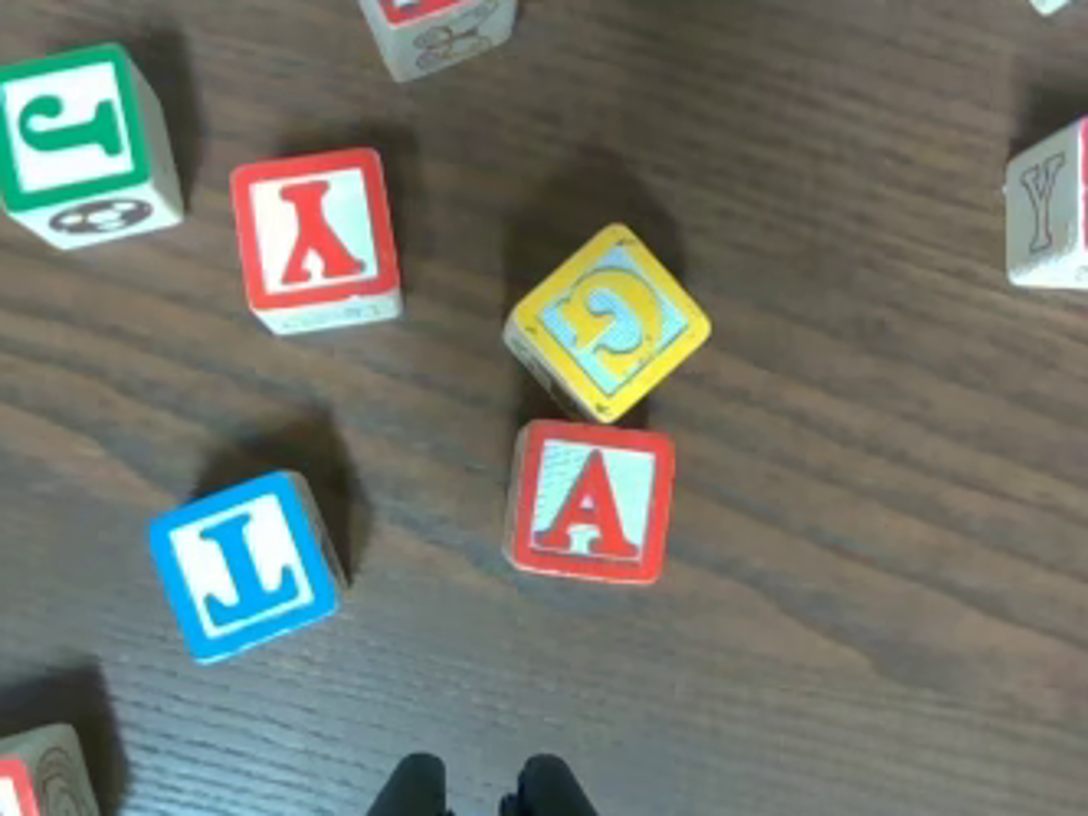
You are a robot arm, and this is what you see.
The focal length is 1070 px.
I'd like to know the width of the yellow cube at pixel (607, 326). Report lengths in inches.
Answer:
1.3 in
